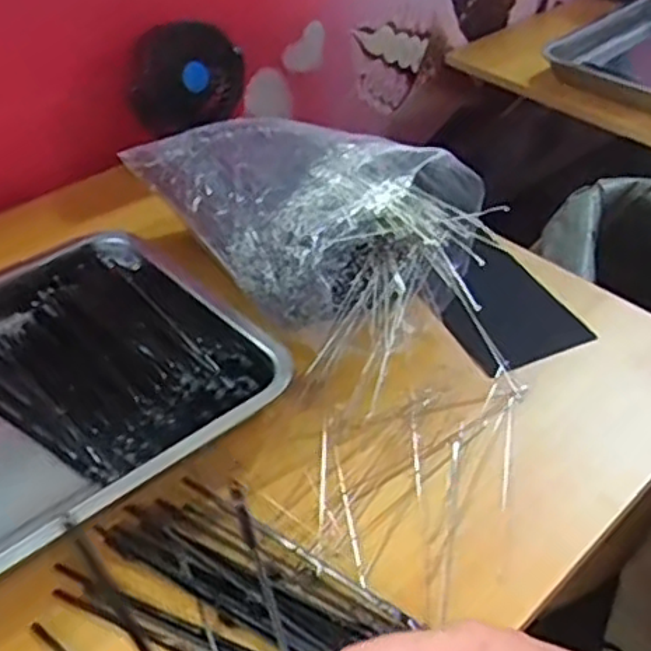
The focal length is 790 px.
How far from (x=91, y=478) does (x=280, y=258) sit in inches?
7.69

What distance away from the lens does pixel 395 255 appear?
1.850 feet

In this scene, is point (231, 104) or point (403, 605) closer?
point (403, 605)

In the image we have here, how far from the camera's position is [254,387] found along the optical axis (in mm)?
541

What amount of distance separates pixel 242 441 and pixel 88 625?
5.80 inches

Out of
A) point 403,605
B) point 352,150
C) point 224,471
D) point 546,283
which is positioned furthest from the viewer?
point 546,283

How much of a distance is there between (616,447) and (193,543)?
339 millimetres

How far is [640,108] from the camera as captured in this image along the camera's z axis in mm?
946

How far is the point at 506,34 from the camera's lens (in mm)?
1186

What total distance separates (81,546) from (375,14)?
767 millimetres

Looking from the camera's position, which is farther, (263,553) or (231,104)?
(231,104)

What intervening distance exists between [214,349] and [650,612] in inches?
22.15

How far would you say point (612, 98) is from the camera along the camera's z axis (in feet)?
3.163

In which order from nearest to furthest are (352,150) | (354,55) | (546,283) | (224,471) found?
(224,471), (352,150), (546,283), (354,55)

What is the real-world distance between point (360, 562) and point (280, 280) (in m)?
0.214

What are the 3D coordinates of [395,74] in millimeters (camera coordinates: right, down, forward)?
(96, -344, 1071)

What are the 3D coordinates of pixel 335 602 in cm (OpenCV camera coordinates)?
(0.6, 15.4, 44.9)

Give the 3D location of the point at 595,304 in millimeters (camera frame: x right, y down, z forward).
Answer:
(218, -17, 632)

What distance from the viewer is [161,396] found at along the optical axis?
1.734 feet

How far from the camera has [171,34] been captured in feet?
2.403

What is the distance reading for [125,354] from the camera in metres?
0.562

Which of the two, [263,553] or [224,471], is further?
[224,471]

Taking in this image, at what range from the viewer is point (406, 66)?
3.527 ft
